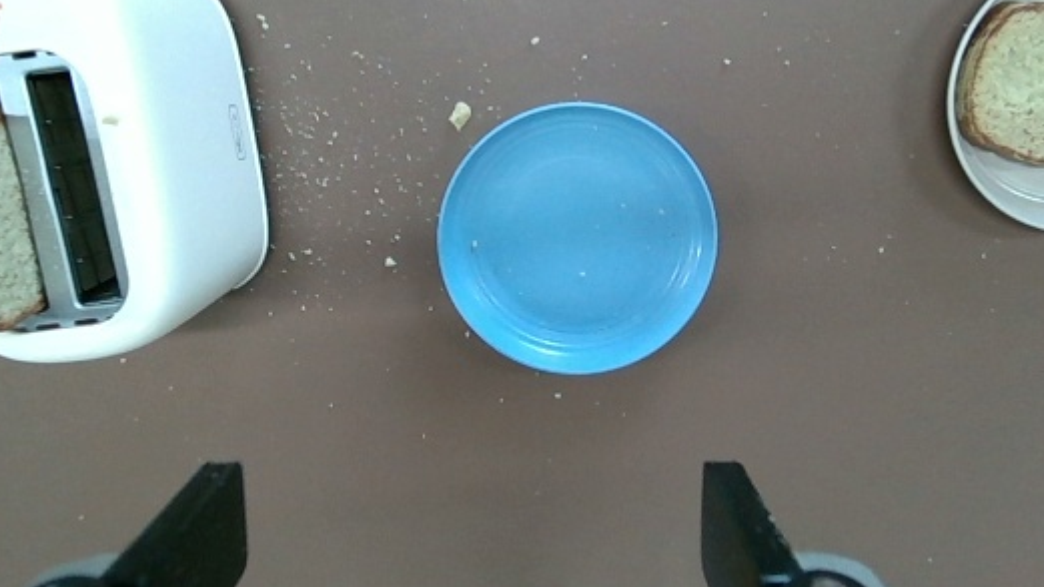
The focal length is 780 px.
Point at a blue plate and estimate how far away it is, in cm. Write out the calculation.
Position in the image: (580, 231)
Opposite edges: (480, 142), (675, 336)
Apparent span = sqrt((675 - 480)^2 + (336 - 142)^2) = 275 px
Physical span ≈ 19.7 cm
Depth = focal length * physical span / apparent span = 780 * 19.7 / 275 = 55.9 cm
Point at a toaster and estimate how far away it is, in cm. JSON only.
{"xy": [107, 65], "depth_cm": 40.0}
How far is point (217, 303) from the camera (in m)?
0.587
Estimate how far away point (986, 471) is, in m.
0.597
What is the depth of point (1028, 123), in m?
0.531
